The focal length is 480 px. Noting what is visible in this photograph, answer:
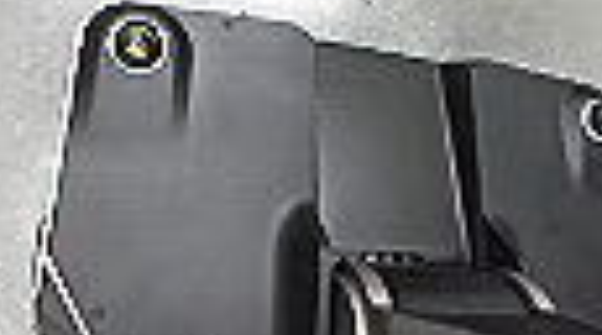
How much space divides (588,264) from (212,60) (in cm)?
47.1

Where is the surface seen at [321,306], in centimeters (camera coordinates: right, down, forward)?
(1.7, 11.3, 38.9)

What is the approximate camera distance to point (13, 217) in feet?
2.167

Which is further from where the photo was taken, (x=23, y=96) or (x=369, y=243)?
(x=23, y=96)

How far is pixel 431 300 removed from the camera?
36.9 cm

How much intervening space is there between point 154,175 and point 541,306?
0.346m

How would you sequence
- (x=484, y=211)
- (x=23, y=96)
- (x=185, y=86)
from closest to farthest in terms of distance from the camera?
1. (x=185, y=86)
2. (x=484, y=211)
3. (x=23, y=96)

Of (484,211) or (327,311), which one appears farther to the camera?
(484,211)

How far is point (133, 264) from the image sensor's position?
0.392 meters

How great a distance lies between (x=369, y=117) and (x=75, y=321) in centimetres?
35.2

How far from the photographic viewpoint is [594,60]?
39.83 inches

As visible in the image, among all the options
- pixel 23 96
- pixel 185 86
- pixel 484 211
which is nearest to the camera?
pixel 185 86

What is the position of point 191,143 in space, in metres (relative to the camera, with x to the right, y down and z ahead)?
(-0.100, -0.021, 0.427)

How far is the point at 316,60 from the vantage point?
0.522 metres

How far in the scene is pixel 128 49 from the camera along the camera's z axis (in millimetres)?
412

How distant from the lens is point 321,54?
0.544 metres

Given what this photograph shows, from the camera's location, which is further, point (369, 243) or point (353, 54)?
point (353, 54)

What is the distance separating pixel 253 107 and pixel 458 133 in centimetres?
25.1

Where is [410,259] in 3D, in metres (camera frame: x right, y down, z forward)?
(0.114, 0.095, 0.499)

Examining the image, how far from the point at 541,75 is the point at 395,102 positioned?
0.192 meters

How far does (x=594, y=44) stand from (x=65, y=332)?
1.099 m

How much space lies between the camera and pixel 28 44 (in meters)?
0.691

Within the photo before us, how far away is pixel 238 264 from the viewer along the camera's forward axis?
41.1cm
